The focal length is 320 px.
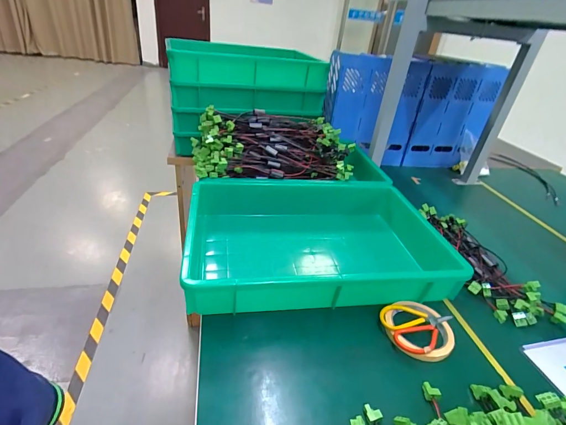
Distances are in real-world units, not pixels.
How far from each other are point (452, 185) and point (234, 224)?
71.4 cm

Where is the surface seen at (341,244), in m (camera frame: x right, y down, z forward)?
(0.120, 0.065, 0.647)

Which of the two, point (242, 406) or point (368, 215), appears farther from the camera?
point (368, 215)

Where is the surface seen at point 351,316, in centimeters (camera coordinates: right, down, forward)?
(10.5, 15.8, 48.5)

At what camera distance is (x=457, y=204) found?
915 mm

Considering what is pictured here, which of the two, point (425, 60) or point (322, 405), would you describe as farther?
point (425, 60)

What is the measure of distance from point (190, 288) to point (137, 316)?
4.075ft

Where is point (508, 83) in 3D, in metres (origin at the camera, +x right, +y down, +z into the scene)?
(0.589, -0.337, 0.830)

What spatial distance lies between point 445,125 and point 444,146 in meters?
0.072

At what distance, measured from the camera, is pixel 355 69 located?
36.31 inches

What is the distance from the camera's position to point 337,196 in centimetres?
70.0

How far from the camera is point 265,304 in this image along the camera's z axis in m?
0.459

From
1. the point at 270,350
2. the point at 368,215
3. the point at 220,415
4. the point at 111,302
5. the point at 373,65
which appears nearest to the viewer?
the point at 220,415

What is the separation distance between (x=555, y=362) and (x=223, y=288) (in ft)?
1.591

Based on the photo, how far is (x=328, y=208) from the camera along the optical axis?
28.12 inches

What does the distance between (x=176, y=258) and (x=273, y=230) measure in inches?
52.61

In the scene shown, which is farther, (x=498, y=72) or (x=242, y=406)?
(x=498, y=72)

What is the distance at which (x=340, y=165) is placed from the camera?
0.736 meters

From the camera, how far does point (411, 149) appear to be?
3.411ft

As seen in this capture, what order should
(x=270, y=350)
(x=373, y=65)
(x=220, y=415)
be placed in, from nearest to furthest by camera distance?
(x=220, y=415)
(x=270, y=350)
(x=373, y=65)

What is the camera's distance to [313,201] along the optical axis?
2.308 feet

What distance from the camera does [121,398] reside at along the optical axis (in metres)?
1.142

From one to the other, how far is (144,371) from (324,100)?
1196mm
